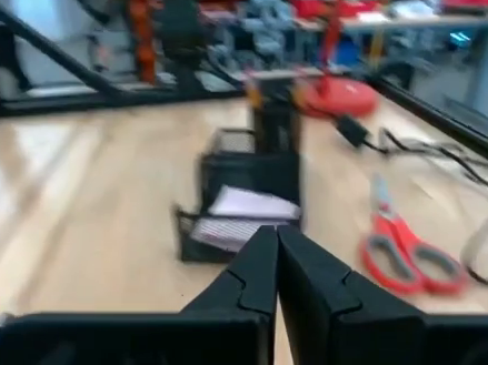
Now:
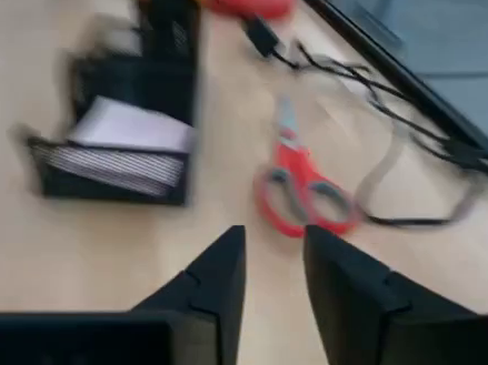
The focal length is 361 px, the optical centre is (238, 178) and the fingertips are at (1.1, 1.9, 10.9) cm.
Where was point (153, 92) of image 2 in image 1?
[266, 178]
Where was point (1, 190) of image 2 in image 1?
[153, 255]
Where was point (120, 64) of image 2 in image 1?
[238, 158]
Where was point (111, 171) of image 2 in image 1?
[234, 239]
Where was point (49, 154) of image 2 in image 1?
[191, 225]
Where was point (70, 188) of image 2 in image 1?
[202, 254]
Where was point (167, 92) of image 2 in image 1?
[276, 178]
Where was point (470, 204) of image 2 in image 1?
out of view
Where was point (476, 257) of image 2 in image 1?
out of view
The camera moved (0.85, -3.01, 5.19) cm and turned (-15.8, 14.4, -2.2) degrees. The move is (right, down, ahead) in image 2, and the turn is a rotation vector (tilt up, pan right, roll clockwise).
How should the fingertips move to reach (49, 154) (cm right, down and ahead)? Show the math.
Same point in image 1: (191, 225)
Lens distortion: small
With the camera's turn undone = (191, 225) rotated by (15.8, -14.4, 2.2) degrees = (93, 120)
Parallax in x = 93 - 49 = 44 px
Pixels from centre = 93 - 238 = -145 px
Depth = (focal length * move right - pixels from centre * move ahead) / parallax = (361 * 0.85 - (-145) * 5.19) / 44 = (306.85 - (-752.55)) / 44 = 1059.4 / 44 = 24.1 cm
Right of the camera ≈ -12.8 cm
Down from the camera ≈ -1.6 cm
Offset = (right, down, depth) - fingertips = (-12.8, -1.6, 24.1) - (1.1, 1.9, 10.9) = (-13.9, -3.5, 13.2) cm
Between the fingers? no
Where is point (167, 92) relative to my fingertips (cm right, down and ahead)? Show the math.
Same point in image 1: (276, 178)
Lens distortion: small
With the camera's turn undone = (276, 178) rotated by (15.8, -14.4, 2.2) degrees = (186, 75)
Parallax in x = 186 - 167 = 19 px
Pixels from centre = 186 - 238 = -52 px
Depth = (focal length * move right - pixels from centre * move ahead) / parallax = (361 * 0.85 - (-52) * 5.19) / 19 = (306.85 - (-269.88)) / 19 = 576.73 / 19 = 30.4 cm
Right of the camera = (x - centre x) * depth / focal length = (167 - 238) * 30.4 / 361 = -6.0 cm
Down from the camera = (y - centre y) * depth / focal length = (92 - 178) * 30.4 / 361 = -7.2 cm
Offset = (right, down, depth) - fingertips = (-6.0, -7.2, 30.4) - (1.1, 1.9, 10.9) = (-7.1, -9.1, 19.5) cm
Between the fingers? no
